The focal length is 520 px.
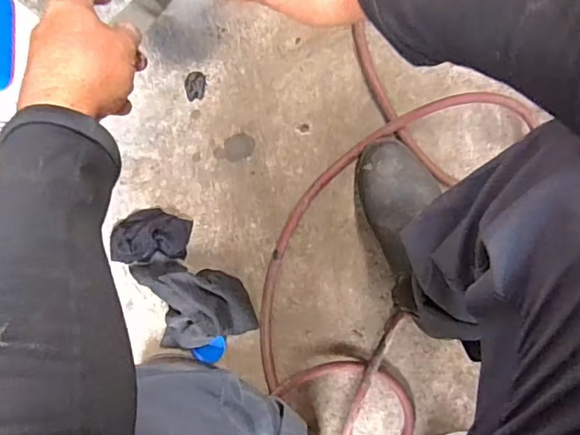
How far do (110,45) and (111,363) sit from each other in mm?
191

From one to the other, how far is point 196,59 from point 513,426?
58.0 cm

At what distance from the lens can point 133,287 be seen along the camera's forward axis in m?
0.718

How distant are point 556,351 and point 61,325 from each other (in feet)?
0.865

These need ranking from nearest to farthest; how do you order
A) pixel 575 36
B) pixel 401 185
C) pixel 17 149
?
pixel 575 36
pixel 17 149
pixel 401 185

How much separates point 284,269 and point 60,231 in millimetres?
450

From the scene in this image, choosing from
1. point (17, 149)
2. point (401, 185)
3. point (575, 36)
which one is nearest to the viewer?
point (575, 36)

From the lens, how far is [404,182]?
2.159 feet

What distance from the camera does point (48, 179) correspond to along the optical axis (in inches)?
10.90

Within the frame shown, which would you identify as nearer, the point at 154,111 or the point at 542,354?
the point at 542,354

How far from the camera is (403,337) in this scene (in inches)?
27.21

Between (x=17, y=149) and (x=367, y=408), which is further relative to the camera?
(x=367, y=408)

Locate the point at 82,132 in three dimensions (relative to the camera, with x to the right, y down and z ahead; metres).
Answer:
(-0.116, -0.048, 0.294)

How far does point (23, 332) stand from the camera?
9.62 inches

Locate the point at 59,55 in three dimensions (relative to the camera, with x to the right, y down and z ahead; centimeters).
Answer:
(-13.6, -9.6, 30.9)

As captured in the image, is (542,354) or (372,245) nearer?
(542,354)

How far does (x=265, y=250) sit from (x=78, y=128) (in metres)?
0.430

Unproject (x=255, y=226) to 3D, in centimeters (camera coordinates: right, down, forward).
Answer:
(-4.6, 1.3, 70.6)

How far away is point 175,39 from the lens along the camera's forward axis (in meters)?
0.712

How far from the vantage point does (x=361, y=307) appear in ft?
2.291

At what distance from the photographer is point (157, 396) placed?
315 millimetres

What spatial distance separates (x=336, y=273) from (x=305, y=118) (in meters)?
0.212

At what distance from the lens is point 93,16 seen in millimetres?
332
